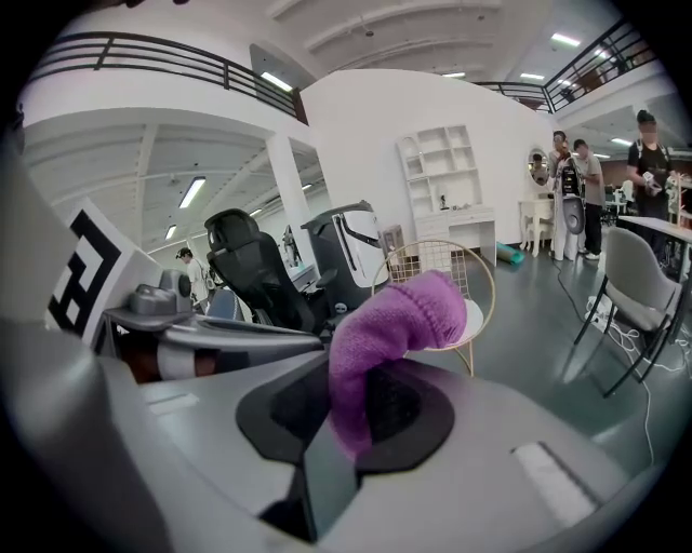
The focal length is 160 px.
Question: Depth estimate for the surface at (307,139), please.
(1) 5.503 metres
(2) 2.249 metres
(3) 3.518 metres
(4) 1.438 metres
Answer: (2) 2.249 metres

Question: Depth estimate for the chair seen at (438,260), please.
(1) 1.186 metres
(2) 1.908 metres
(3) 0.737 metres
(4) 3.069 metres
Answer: (2) 1.908 metres

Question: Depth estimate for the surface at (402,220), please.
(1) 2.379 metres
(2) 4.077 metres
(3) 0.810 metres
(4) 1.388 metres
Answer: (1) 2.379 metres

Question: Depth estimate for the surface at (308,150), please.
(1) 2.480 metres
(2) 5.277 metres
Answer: (1) 2.480 metres

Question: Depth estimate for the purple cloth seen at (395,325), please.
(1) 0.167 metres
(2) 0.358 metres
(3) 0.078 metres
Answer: (3) 0.078 metres

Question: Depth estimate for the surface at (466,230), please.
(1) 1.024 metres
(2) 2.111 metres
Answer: (2) 2.111 metres

